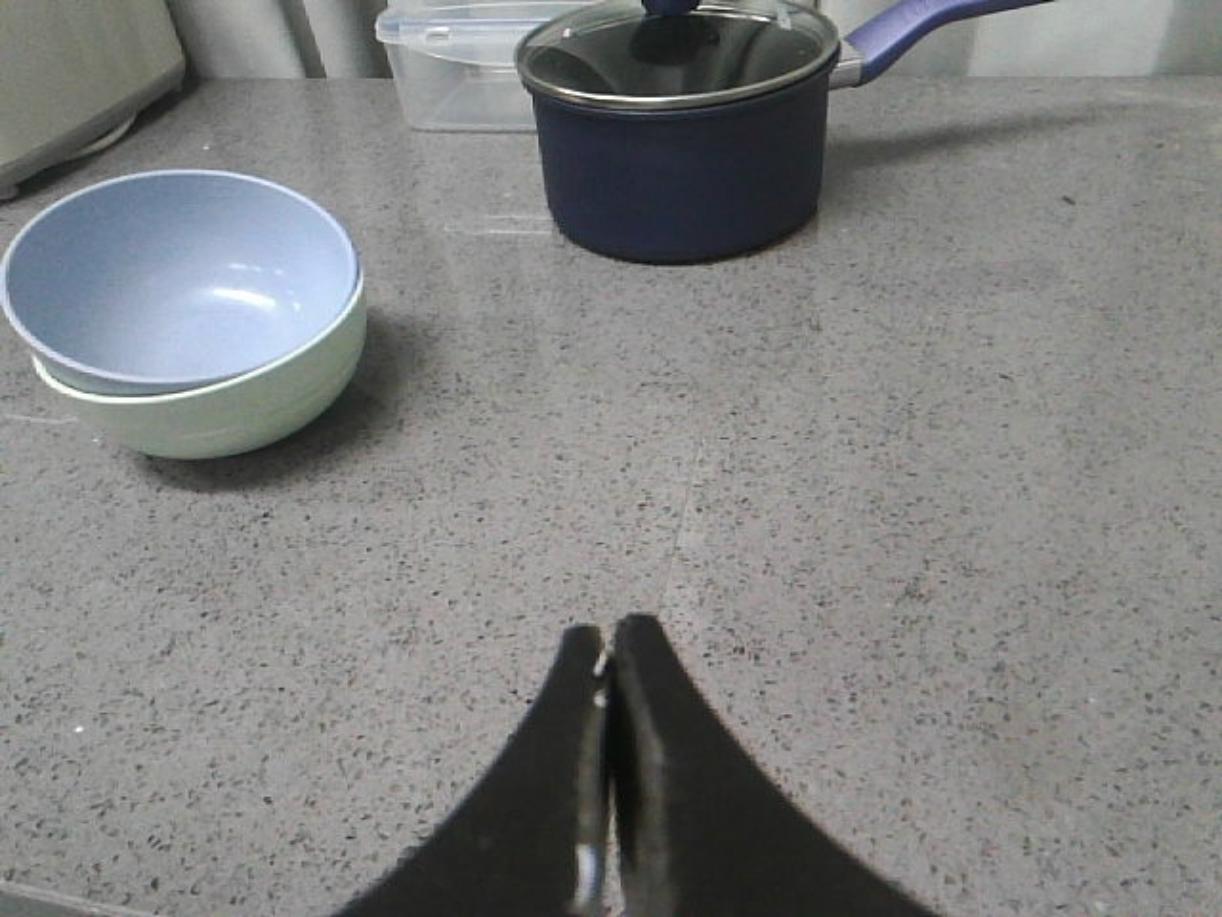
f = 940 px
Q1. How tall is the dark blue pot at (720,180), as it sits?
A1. Around 0.080 meters.

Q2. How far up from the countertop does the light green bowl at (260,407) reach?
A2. Around 0.052 meters.

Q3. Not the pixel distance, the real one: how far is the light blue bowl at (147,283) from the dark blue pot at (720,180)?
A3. Around 0.273 meters.

